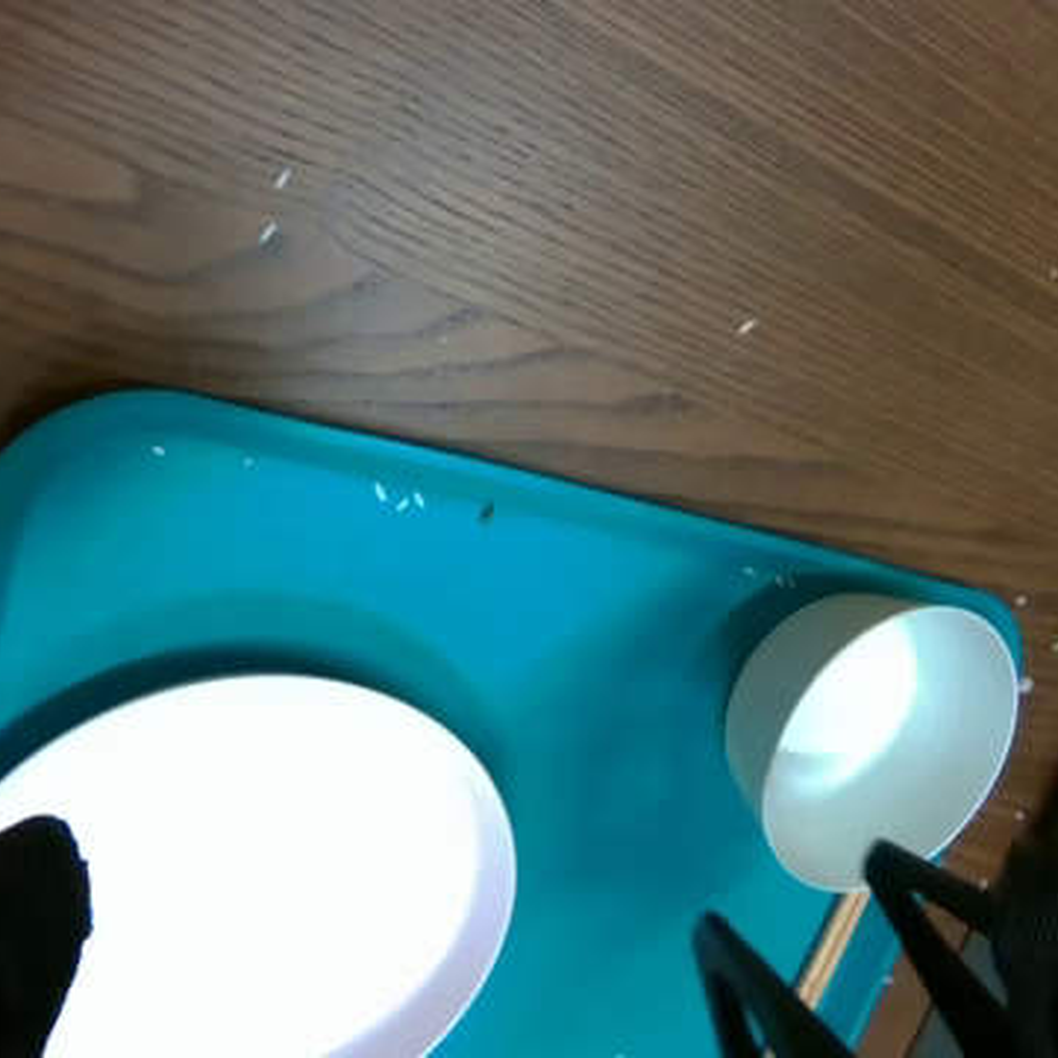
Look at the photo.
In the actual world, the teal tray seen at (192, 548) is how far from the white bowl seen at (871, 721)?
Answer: ~27.8 cm
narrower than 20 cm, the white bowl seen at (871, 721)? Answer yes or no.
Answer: yes
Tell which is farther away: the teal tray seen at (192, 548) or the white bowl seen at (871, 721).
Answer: the white bowl
